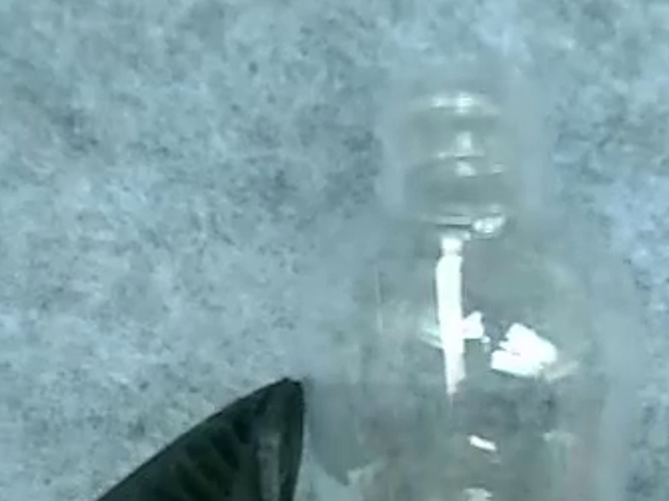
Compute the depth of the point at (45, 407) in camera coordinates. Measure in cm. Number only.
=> 15.7
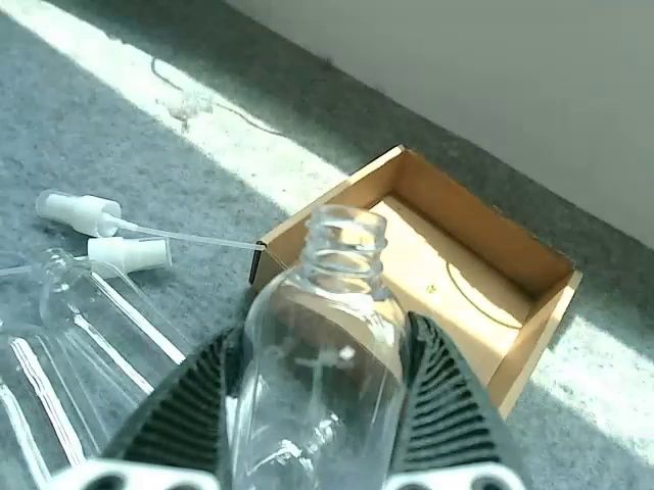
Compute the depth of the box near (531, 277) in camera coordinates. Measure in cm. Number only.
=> 32.4
